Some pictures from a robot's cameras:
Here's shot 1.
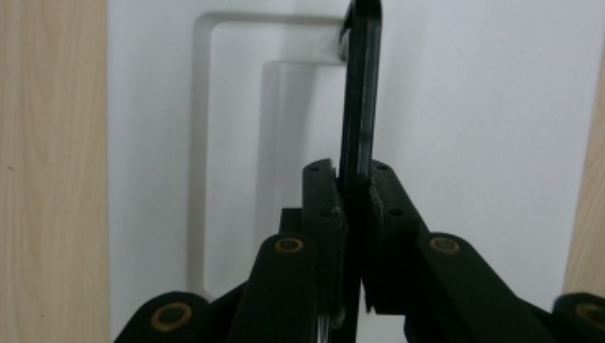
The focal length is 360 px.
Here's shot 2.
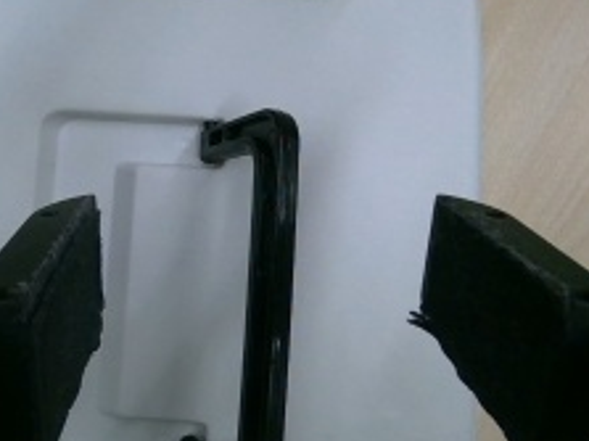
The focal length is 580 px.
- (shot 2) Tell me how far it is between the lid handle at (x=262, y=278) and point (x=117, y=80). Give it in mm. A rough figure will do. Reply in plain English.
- Around 86 mm.
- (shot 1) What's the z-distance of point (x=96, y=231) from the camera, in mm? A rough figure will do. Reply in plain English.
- Point (x=96, y=231) sits about 300 mm away.
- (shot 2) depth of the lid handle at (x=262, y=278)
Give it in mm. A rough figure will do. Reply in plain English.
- That's 142 mm.
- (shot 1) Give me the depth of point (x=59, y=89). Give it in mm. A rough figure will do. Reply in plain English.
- 283 mm or so.
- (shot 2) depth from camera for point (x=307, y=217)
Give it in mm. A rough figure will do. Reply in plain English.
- It's roughly 186 mm from the lens.
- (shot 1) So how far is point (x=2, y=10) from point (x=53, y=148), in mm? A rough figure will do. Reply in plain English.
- roughly 110 mm
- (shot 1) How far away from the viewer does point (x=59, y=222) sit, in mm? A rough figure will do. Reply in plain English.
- Close to 301 mm.
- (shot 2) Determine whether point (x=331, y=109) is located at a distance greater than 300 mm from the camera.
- no
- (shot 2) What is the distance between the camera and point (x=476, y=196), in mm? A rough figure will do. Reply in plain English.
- I'd say 194 mm.
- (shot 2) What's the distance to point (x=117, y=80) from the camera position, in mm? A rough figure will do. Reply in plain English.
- Somewhere near 179 mm.
